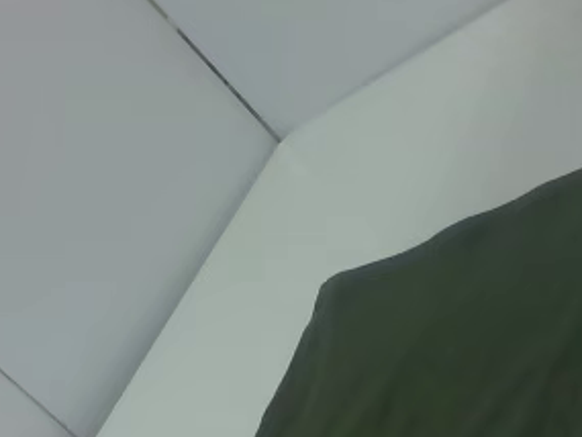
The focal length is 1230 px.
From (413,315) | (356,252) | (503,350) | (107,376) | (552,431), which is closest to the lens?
(552,431)

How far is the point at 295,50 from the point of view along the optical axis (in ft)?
3.80

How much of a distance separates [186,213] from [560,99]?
42.0 cm

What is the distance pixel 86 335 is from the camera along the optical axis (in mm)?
1046

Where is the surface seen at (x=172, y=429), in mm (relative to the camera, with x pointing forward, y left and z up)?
(895, 87, -155)

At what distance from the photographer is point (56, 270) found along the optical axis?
41.06 inches

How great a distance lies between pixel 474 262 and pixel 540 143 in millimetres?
106

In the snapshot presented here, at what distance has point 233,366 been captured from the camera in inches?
35.43

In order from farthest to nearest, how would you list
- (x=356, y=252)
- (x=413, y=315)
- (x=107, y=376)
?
(x=107, y=376) > (x=356, y=252) > (x=413, y=315)

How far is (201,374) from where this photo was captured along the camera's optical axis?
0.94 meters

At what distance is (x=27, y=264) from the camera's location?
1026 mm

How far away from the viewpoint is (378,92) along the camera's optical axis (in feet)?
3.67

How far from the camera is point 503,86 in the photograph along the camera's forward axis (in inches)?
36.36

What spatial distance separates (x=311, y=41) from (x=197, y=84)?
0.395ft

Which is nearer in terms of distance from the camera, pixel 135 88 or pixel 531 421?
pixel 531 421

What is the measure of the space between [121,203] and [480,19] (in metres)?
0.34

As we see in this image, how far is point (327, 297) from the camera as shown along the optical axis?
86.5 centimetres

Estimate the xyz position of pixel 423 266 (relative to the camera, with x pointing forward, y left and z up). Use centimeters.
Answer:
(79.1, -8.4, -3.1)

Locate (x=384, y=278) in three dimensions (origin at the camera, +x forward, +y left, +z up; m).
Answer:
(0.821, -0.062, -0.040)

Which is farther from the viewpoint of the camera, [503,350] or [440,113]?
[440,113]

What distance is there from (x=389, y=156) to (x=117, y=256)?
264 millimetres

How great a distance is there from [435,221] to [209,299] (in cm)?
28.5
